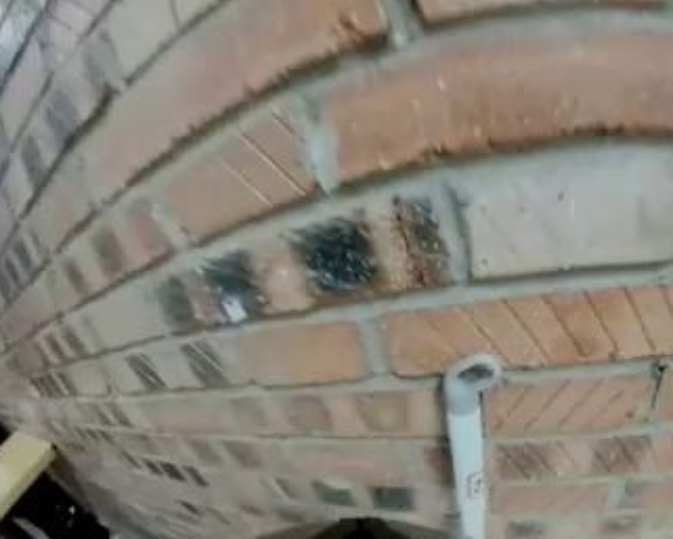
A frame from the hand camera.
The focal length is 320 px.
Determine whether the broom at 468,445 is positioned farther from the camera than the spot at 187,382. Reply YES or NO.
NO
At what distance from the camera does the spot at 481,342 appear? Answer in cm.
17.1 cm
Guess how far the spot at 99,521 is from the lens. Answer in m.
1.038 m
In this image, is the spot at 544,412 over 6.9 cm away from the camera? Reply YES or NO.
YES
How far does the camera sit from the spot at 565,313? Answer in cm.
14.7 cm
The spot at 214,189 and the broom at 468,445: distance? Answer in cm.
22.9 cm
